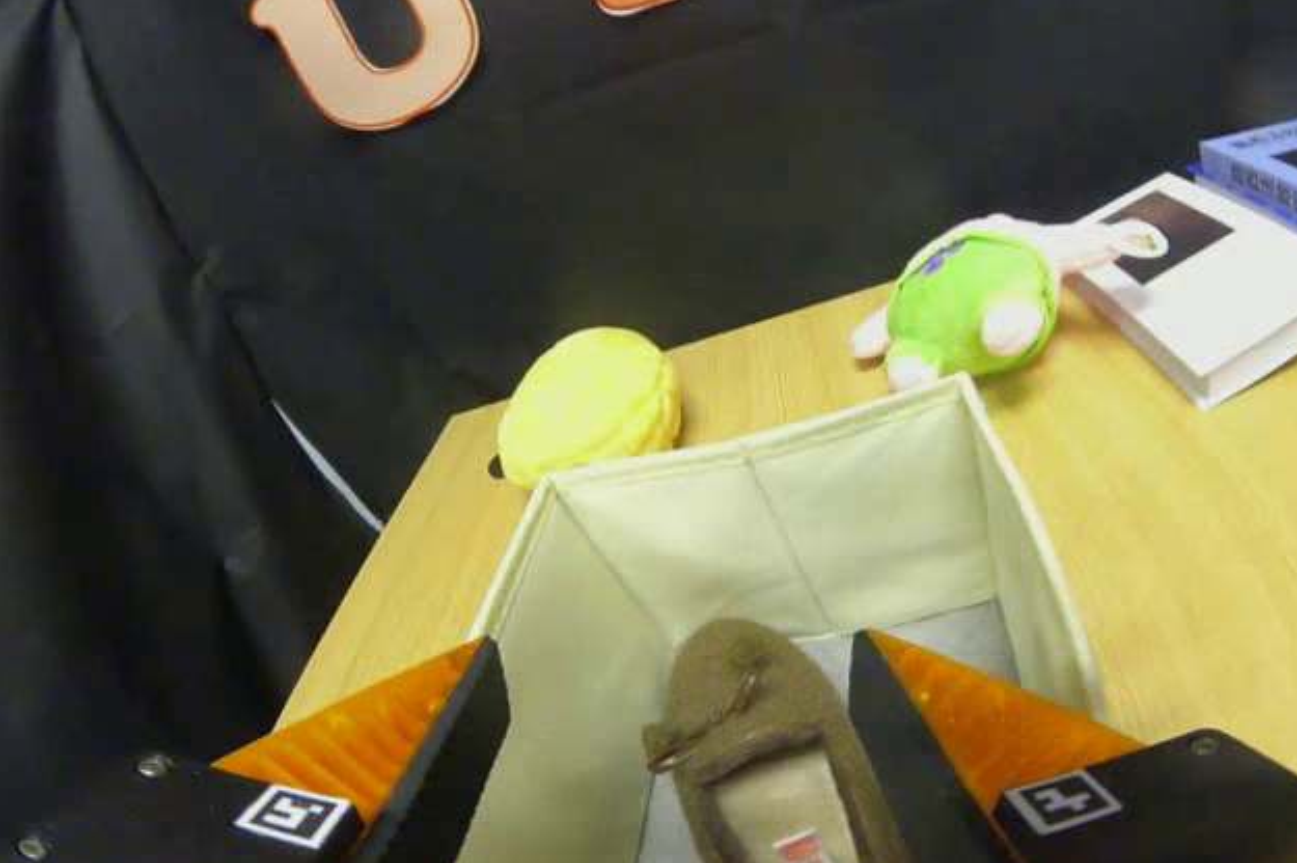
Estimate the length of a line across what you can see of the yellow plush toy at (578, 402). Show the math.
Physical size ~ 15.1 cm
Edges: (500, 424), (672, 376)
Size in the image = sqrt((672 - 500)**2 + (424 - 376)**2) = 179 px
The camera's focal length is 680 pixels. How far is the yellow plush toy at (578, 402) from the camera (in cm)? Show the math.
Distance = focal length * physical size / size in the image = 680 * 15.1 / 179 = 57.4 cm
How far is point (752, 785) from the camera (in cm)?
27.1
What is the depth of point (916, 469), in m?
0.266
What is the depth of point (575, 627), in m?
0.282
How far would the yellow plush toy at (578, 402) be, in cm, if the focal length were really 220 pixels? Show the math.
Distance = focal length * physical size / size in the image = 220 * 15.1 / 179 = 18.6 cm
